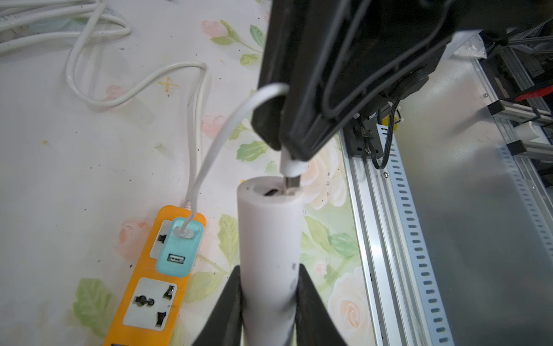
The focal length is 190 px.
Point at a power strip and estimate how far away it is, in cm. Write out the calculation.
Pixel: (143, 325)
Edge pixels: (133, 272), (184, 294)
Size in pixels = √((184 - 133)² + (294 - 272)²) = 56 px
Real size ≈ 4.9 cm
Depth = focal length · real size / size in pixels = 190 · 4.9 / 56 = 16.6 cm
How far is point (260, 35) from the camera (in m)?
0.38
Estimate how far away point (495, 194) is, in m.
0.42
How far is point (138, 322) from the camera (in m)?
0.17
